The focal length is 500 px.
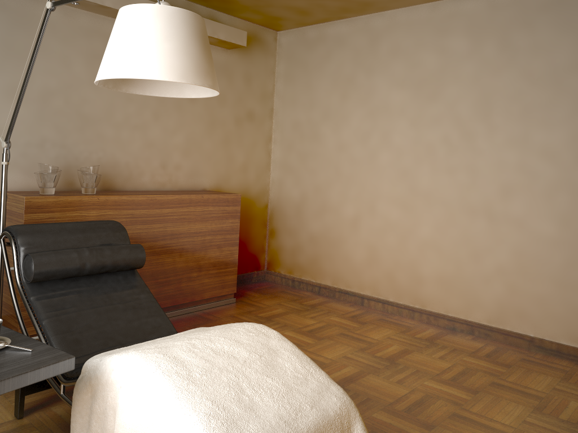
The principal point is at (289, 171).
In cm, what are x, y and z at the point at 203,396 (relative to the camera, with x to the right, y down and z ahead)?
(-25, 67, 148)

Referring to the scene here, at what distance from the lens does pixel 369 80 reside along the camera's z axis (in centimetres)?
422

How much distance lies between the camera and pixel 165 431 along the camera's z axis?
1424mm

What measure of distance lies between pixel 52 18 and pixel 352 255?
9.57ft

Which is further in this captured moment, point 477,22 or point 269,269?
point 269,269

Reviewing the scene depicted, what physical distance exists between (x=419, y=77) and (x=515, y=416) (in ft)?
8.03

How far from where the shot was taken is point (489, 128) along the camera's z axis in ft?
11.6

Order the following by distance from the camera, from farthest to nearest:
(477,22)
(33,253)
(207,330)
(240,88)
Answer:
(240,88) → (477,22) → (33,253) → (207,330)

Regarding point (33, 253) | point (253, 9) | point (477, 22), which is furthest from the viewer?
point (253, 9)

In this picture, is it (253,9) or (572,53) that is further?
(253,9)

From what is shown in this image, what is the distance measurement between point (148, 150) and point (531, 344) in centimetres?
309

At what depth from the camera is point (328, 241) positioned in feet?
14.7

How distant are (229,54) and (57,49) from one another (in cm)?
154

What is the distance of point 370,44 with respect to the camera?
4.23m

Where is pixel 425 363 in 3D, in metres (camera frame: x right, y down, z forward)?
(0.82, 1.16, 3.01)

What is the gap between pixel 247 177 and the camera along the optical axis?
4.74 metres

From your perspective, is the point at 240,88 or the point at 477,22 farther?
the point at 240,88

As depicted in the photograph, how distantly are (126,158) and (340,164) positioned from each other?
1.80m

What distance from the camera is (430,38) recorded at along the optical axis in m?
3.86

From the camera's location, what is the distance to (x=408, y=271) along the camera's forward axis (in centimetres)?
394

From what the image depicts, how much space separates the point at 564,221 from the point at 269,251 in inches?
105

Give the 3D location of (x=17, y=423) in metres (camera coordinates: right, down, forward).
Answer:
(-1.15, 1.07, 2.11)

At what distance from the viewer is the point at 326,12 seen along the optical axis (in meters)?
4.25
